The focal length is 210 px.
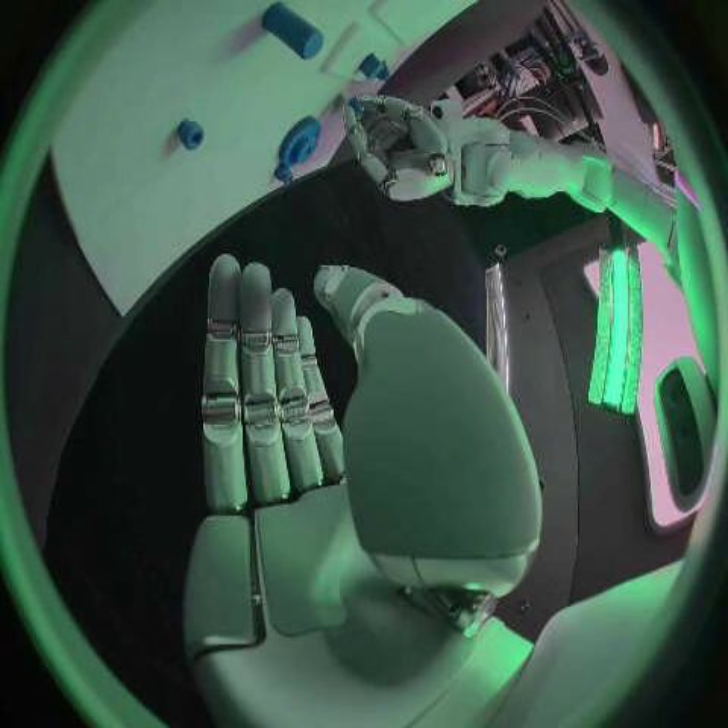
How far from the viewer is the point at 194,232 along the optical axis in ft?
0.529

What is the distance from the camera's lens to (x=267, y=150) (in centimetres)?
16.4

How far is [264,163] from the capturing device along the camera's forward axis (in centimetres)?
17.8

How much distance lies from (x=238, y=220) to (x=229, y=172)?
10.5 cm

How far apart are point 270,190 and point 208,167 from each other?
0.148 meters

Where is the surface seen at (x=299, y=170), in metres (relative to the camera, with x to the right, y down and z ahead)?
(-0.097, -0.249, 0.268)

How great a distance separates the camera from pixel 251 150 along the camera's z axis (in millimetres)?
143

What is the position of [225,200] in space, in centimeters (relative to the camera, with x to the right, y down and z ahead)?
(-14.8, -14.3, 17.1)

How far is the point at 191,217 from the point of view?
0.140 m

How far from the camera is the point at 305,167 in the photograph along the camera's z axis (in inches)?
10.84

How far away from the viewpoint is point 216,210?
0.552 feet

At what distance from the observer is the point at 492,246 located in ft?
7.007

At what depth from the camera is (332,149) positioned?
0.292 metres

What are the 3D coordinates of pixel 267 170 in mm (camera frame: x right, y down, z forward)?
(-113, -190, 195)
